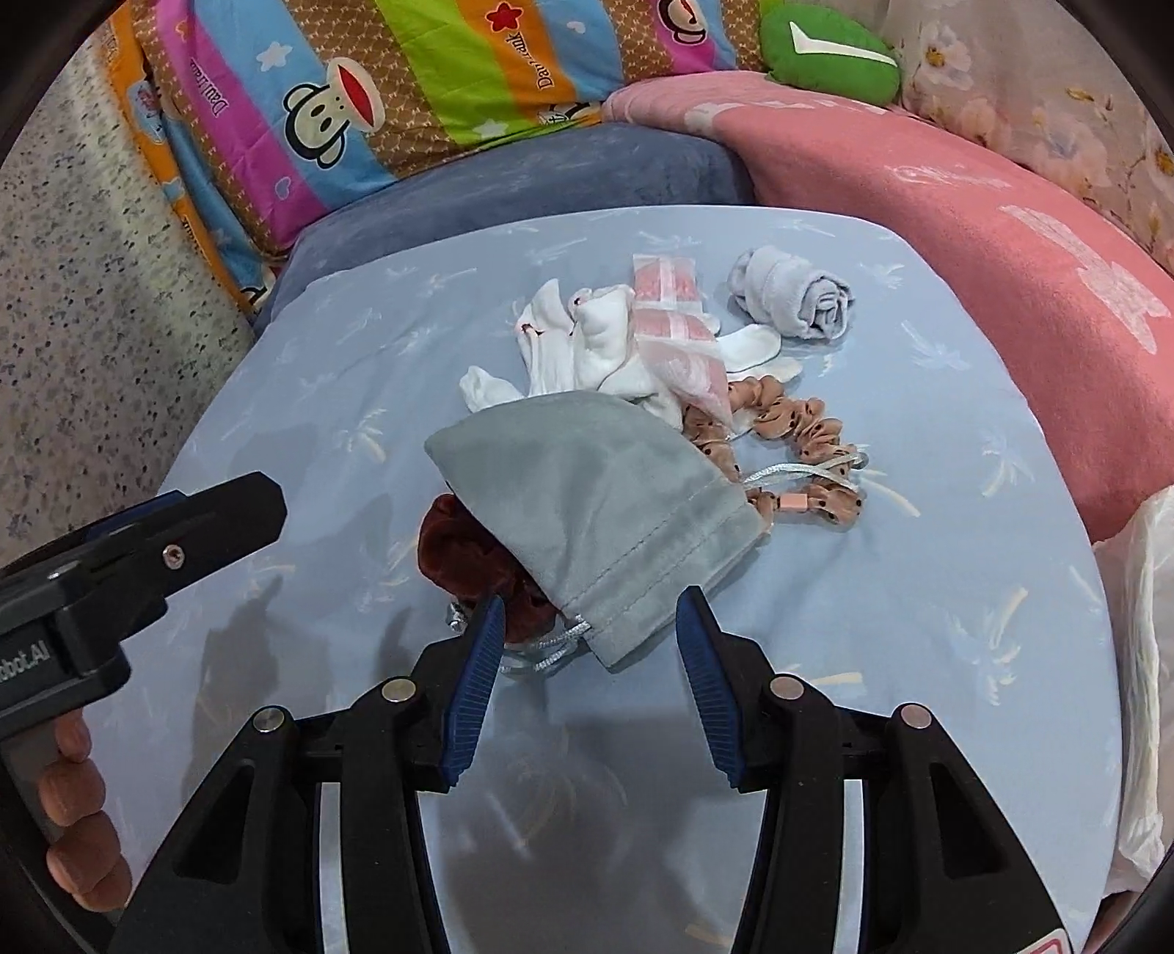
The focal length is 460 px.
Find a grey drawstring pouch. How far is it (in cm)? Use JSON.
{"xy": [595, 507], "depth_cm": 13.6}
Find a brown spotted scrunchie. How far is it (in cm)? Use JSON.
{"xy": [800, 441], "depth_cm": 16.9}
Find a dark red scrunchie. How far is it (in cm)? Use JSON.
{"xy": [470, 558], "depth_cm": 13.7}
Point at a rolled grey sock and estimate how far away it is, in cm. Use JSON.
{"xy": [793, 294], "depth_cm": 18.7}
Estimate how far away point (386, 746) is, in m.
0.061
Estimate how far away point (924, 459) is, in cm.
16.4
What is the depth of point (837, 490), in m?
0.151
